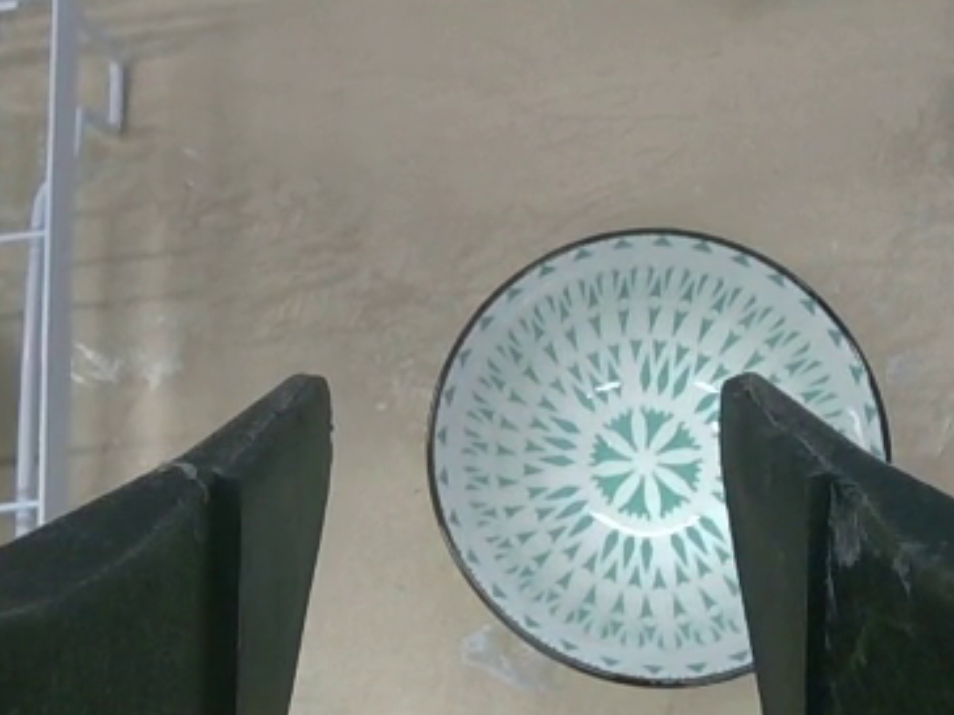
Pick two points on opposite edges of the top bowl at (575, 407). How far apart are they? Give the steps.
Actual size ≈ 11.5 cm
Edge pixels: (520, 633), (761, 259)
Size in the image = √((761 - 520)² + (633 - 259)²) = 445 px
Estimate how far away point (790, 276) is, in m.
0.270
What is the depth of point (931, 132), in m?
0.361
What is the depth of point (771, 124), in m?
0.365
